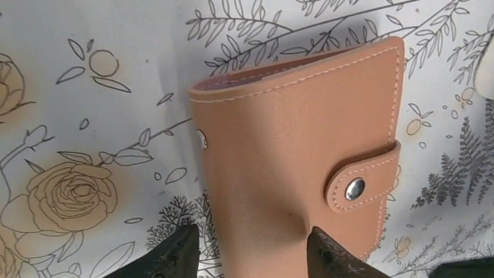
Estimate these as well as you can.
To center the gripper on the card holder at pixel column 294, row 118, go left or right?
Right
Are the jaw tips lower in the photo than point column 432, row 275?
No
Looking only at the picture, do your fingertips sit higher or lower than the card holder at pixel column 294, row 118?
Lower
